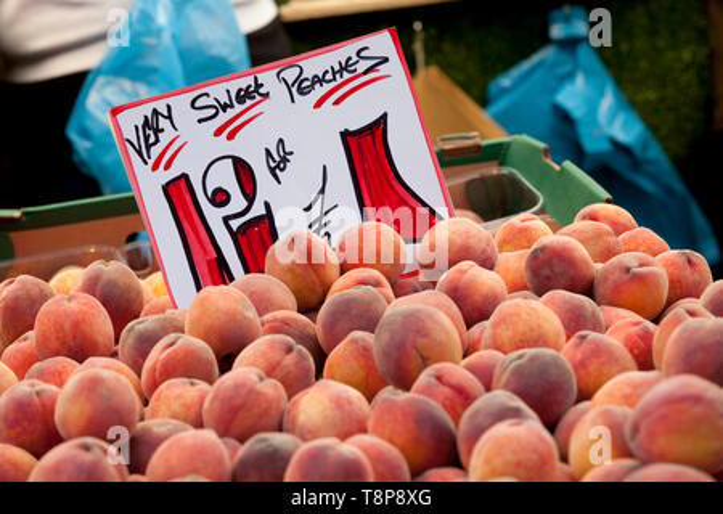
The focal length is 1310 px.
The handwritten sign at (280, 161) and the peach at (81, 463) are 0.5 m apart.
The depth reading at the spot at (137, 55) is 1.9 m.
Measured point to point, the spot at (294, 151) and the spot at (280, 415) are 0.4 m apart.
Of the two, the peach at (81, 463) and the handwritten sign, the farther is the handwritten sign.
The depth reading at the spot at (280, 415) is 1.0 m.
